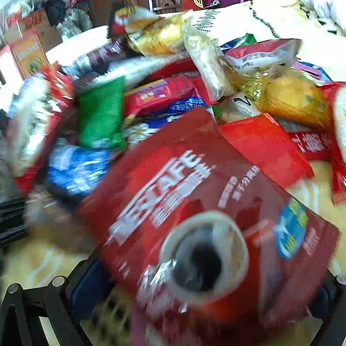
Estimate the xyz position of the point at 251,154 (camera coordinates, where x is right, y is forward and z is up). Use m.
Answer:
(0.050, 0.117, 0.012)

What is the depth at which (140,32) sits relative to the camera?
0.159 m

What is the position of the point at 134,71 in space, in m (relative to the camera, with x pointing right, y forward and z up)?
(-0.039, 0.164, 0.096)

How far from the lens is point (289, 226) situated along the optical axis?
6.5 centimetres

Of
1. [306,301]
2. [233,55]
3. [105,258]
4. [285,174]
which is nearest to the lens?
[306,301]

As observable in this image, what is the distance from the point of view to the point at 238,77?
0.484 ft

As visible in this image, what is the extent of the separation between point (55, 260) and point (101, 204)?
0.078m

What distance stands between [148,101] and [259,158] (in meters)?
0.091

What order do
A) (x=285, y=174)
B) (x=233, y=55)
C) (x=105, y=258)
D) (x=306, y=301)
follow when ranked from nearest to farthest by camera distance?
(x=306, y=301)
(x=105, y=258)
(x=285, y=174)
(x=233, y=55)

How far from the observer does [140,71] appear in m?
0.163

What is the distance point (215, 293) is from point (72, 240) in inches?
4.44

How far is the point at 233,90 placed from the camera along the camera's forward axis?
15.1cm

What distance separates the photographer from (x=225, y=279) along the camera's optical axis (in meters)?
0.062

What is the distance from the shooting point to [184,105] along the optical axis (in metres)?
0.142

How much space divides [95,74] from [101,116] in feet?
0.273

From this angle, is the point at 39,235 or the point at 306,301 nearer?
the point at 306,301

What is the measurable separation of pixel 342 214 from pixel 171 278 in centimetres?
12.7

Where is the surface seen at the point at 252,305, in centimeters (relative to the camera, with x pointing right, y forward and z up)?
(2.9, 5.7, -5.1)

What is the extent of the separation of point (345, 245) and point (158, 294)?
0.122 metres

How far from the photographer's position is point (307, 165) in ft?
0.375

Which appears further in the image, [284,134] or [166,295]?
[284,134]

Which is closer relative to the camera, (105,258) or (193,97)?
(105,258)

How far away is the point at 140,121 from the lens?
145 mm
